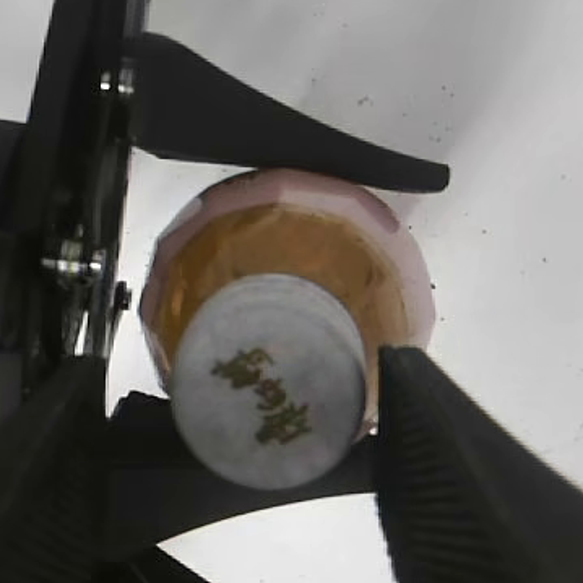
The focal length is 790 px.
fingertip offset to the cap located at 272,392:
0.4 cm to the right, 1.0 cm up, 0.9 cm back.
